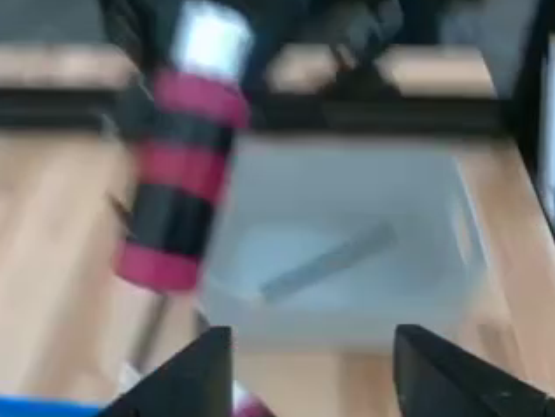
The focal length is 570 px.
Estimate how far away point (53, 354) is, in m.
0.414
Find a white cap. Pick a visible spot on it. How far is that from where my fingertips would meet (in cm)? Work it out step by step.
Where the fingertips would meet: at (322, 351), depth ≈ 11.0 cm
White cap: at (214, 37), depth ≈ 19.8 cm
Forward = object depth - fingertip depth = 19.8 - 11.0 = 8.8 cm
Right of the fingertips ≈ -2.9 cm
Down from the fingertips ≈ -9.4 cm
Straight-line distance = sqrt(forward^2 + right^2 + down^2) = sqrt(8.8^2 + (-2.9)^2 + (-9.4)^2) = 13.2 cm
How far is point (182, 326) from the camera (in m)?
0.430
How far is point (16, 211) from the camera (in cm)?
53.0
